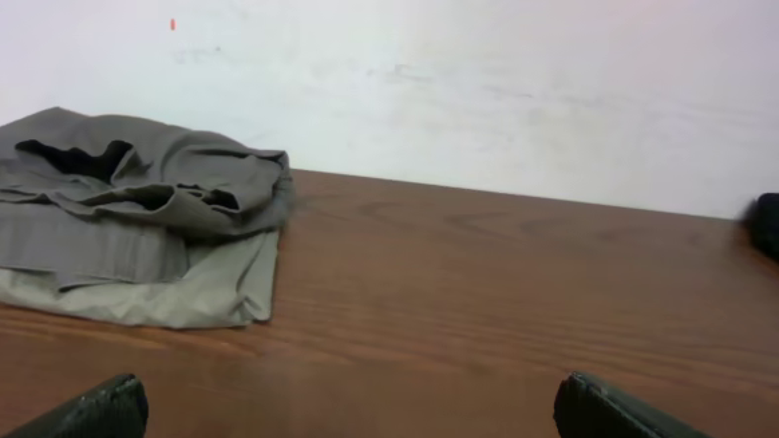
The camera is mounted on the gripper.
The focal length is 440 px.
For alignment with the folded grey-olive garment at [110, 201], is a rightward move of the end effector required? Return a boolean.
False
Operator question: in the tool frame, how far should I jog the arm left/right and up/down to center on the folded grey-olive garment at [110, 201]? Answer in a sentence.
Move 179mm left and 41mm down.
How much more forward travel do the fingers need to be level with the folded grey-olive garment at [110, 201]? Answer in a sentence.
The folded grey-olive garment at [110, 201] is 227mm ahead.
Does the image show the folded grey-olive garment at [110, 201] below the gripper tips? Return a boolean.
False.
